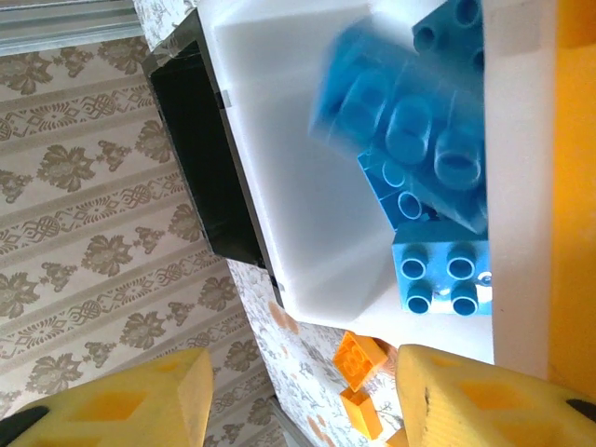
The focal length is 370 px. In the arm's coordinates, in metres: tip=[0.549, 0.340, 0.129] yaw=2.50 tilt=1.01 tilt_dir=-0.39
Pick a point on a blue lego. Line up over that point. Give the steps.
Blue lego: pixel (441, 260)
Spot straight below the gripper: (471, 258)
Gap right in the image ≈ -0.008 m
Gap up in the image ≈ -0.006 m
Image right, in the arm's axes = (cos(yaw), sin(yaw)) = (cos(2.50), sin(2.50)) = (-0.801, 0.598)
Image up, in the arm's axes = (-sin(yaw), cos(yaw)) = (-0.598, -0.801)
Move = gap right × image right + gap up × image up = -0.008 × (-0.801, 0.598) + (-0.006) × (-0.598, -0.801) = (0.010, 0.000) m
New position = tip + move = (0.549, 0.340) + (0.010, 0.000) = (0.559, 0.340) m
Length of the move = √(0.010² + 0.000²) = 0.010 m
Lined up before the move (within 0.02 m)? 0.010 < 0.02, so yes
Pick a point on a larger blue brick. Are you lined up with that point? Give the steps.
Larger blue brick: pixel (386, 100)
Spot straight below the gripper: (471, 258)
Gap right in the image ≈ -0.037 m
Gap up in the image ≈ 0.046 m
Image right, in the arm's axes = (cos(yaw), sin(yaw)) = (cos(2.50), sin(2.50)) = (-0.801, 0.598)
Image up, in the arm's axes = (-sin(yaw), cos(yaw)) = (-0.598, -0.801)
Move = gap right × image right + gap up × image up = -0.037 × (-0.801, 0.598) + 0.046 × (-0.598, -0.801) = (0.002, -0.059) m
New position = tip + move = (0.549, 0.340) + (0.002, -0.059) = (0.551, 0.281) m
Length of the move = √(0.002² + (-0.059)²) = 0.059 m
Lined up (within 0.02 m)? 0.059 ≥ 0.02, so no
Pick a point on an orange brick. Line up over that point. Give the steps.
Orange brick: pixel (358, 358)
Spot straight below the gripper: (471, 258)
Gap right in the image ≈ -0.064 m
Gap up in the image ≈ -0.162 m
Image right, in the arm's axes = (cos(yaw), sin(yaw)) = (cos(2.50), sin(2.50)) = (-0.801, 0.598)
Image up, in the arm's axes = (-sin(yaw), cos(yaw)) = (-0.598, -0.801)
Move = gap right × image right + gap up × image up = -0.064 × (-0.801, 0.598) + (-0.162) × (-0.598, -0.801) = (0.148, 0.091) m
New position = tip + move = (0.549, 0.340) + (0.148, 0.091) = (0.697, 0.431) m
Length of the move = √(0.148² + 0.091²) = 0.174 m
Lined up before the move (within 0.02 m)? 0.174 ≥ 0.02, so no
